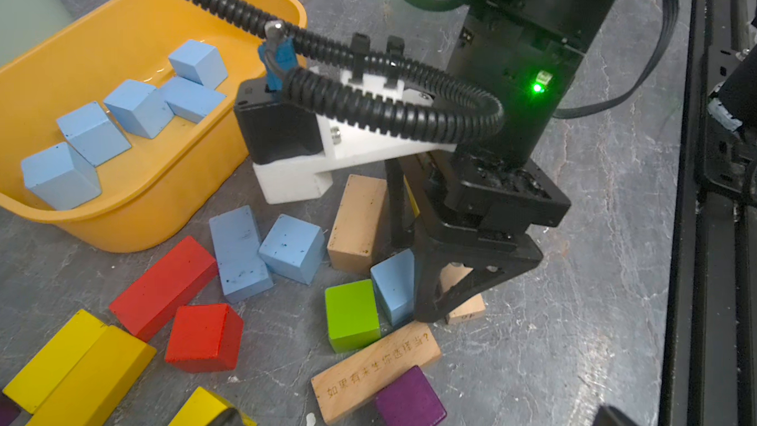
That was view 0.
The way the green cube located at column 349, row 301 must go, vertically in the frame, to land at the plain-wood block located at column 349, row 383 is down.
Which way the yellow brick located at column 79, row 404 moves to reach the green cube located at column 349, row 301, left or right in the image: right.
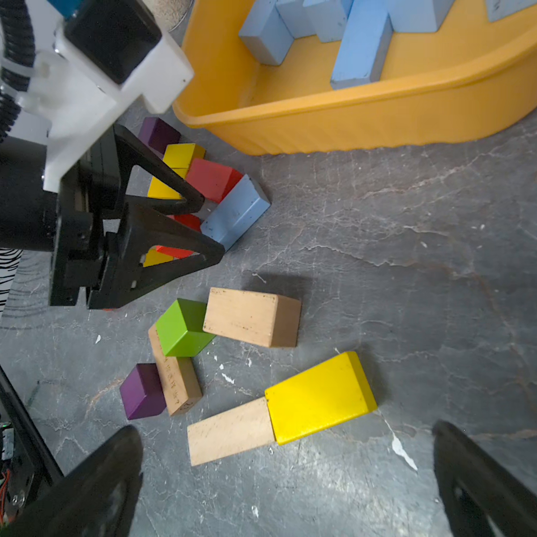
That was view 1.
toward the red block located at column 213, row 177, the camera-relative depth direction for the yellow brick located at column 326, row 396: farther
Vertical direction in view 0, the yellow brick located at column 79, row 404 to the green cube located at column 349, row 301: up.
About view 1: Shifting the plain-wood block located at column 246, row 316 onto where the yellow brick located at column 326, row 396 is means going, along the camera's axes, 47 millimetres to the right, 37 millimetres down and 24 millimetres back.
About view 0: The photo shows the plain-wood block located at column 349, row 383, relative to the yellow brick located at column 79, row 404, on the right.
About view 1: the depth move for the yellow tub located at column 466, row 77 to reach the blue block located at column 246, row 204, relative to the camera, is farther
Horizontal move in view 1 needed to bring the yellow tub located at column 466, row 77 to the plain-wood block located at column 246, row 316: left.
